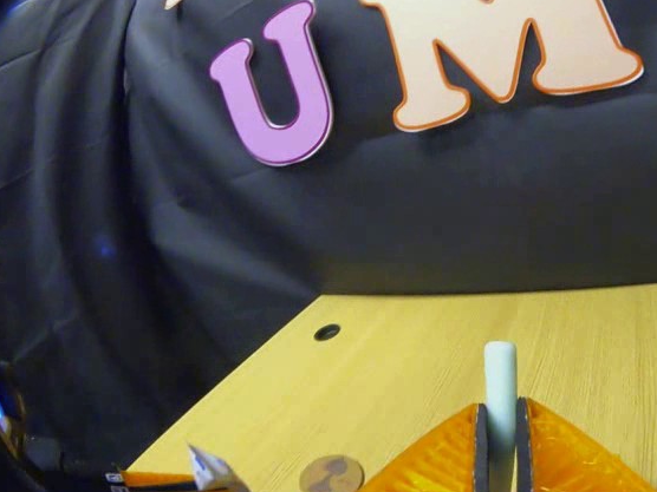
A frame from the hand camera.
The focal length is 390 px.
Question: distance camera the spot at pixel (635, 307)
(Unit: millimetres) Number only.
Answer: 384

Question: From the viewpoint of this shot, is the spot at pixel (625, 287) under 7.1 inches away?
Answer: No.

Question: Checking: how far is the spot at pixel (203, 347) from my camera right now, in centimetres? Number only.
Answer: 101.4

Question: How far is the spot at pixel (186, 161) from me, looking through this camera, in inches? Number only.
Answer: 29.3

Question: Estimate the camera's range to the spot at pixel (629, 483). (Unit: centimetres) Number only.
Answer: 5.5

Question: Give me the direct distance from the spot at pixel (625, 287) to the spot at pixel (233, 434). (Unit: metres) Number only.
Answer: 0.672

